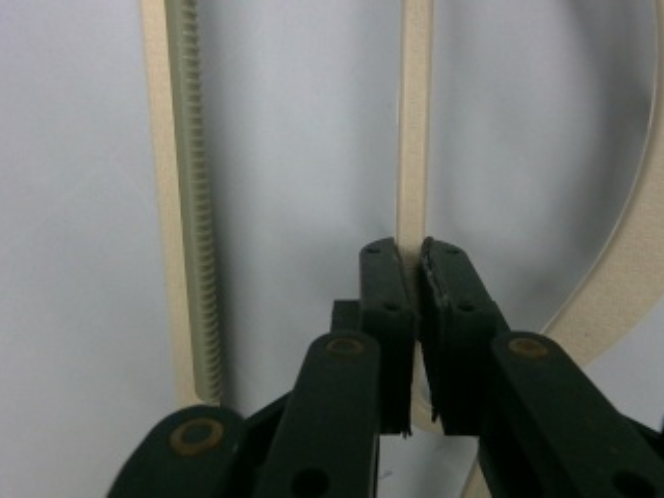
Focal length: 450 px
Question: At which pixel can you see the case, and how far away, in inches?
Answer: I can't find the case in this picture.

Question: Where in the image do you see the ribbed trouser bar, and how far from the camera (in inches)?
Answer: (185, 187), 3.8 inches

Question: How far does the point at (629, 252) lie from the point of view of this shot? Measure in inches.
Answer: 2.9 inches

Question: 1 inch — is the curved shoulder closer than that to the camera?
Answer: no

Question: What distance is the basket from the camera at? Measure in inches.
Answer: I don't see the basket anywhere in the frame.

